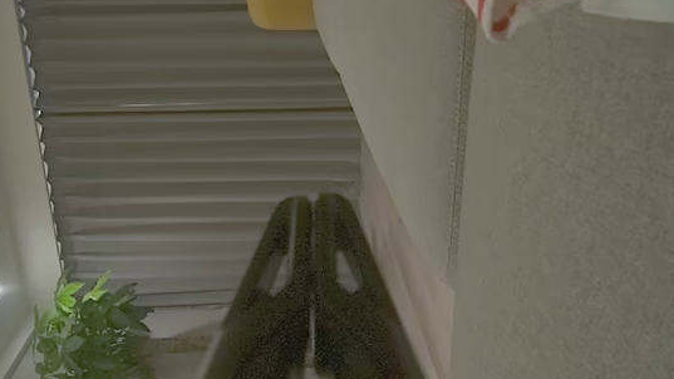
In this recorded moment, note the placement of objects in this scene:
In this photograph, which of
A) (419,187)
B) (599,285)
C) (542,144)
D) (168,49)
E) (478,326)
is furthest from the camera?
(168,49)

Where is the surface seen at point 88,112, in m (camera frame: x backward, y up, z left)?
(-3.684, 0.468, 1.509)

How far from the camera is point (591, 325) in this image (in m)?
0.242

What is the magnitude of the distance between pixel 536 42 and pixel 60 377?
12.298 feet

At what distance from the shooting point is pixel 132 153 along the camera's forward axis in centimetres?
380.8

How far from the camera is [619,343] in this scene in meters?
0.224

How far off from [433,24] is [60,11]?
3.404m

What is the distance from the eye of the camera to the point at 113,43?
353.5 centimetres

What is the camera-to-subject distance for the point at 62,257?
13.334 ft

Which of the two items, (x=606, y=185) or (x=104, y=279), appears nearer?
(x=606, y=185)

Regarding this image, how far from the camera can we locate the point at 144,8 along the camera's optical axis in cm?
346.9

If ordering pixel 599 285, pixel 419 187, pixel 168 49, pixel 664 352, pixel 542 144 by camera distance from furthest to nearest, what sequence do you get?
pixel 168 49 → pixel 419 187 → pixel 542 144 → pixel 599 285 → pixel 664 352

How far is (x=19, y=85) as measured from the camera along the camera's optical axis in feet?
11.629

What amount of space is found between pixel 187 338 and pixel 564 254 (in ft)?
11.689

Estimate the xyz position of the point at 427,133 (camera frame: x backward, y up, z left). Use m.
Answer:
(-0.658, 0.059, -0.095)

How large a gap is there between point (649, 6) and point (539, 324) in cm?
17.5

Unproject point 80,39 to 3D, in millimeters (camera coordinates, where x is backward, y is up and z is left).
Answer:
(-3511, 873, 1490)

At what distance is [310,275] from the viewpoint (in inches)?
3.33

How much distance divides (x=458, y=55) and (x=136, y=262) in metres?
3.872

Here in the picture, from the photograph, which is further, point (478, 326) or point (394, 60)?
point (394, 60)

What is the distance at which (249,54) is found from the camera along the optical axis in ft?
11.868

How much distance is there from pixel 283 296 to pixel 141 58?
3762 millimetres

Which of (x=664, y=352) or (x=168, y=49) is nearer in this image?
(x=664, y=352)
